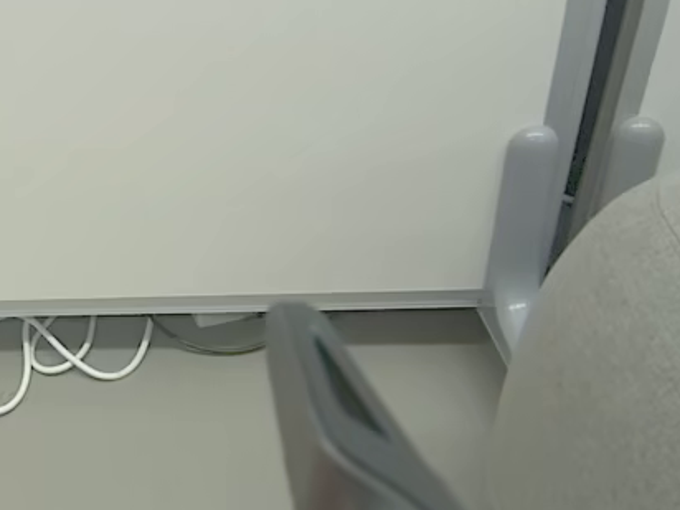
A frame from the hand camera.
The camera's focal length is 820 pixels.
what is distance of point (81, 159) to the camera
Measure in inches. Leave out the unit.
26.7
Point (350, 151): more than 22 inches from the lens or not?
yes
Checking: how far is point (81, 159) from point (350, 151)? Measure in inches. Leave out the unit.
9.0
